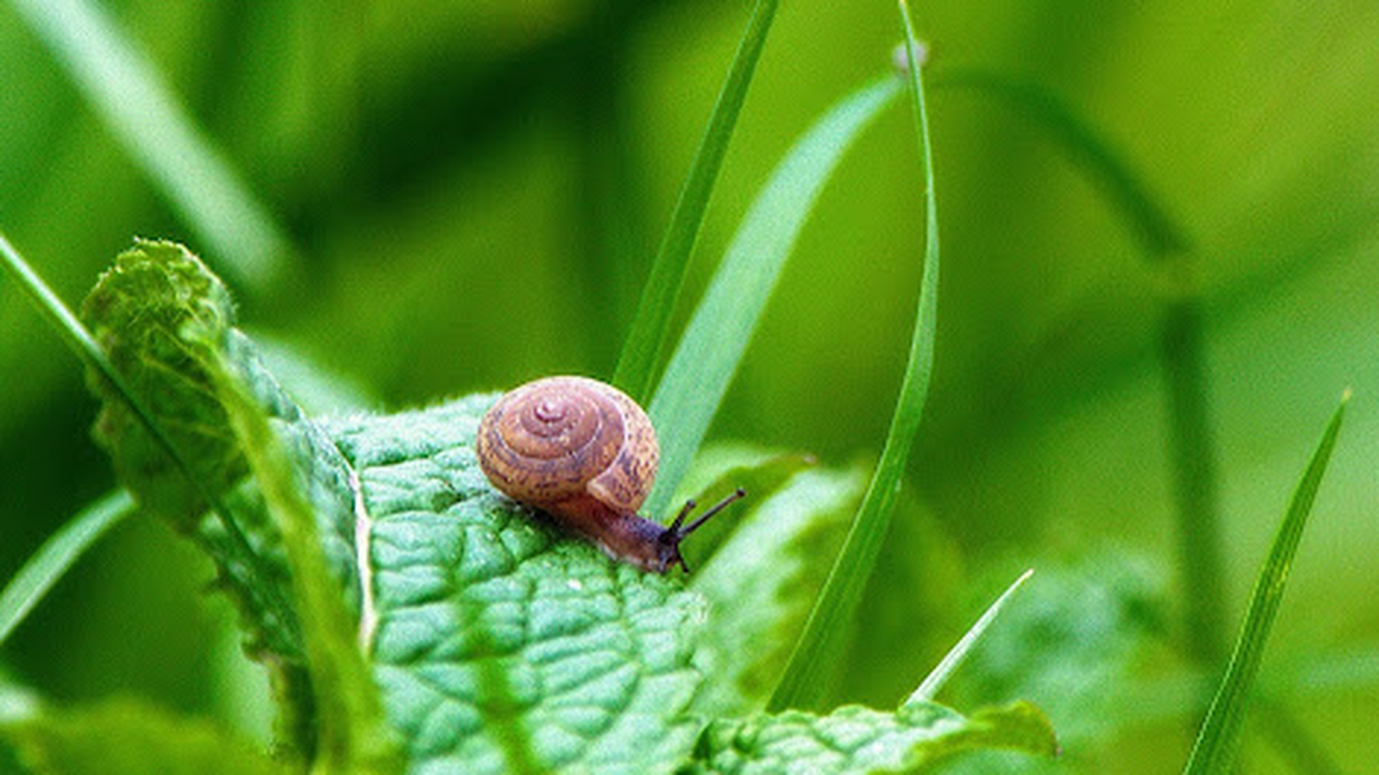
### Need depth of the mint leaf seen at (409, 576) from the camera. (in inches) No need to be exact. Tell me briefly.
Depth: 7 inches.

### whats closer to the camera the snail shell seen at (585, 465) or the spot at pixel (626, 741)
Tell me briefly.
The spot at pixel (626, 741) sits closer.

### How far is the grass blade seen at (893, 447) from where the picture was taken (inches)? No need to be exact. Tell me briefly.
7 inches.

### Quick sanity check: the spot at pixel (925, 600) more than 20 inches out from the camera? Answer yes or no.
no

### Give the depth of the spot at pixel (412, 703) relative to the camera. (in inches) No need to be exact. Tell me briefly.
The depth is 6 inches.

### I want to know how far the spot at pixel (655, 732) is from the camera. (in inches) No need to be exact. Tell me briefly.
6 inches, roughly.

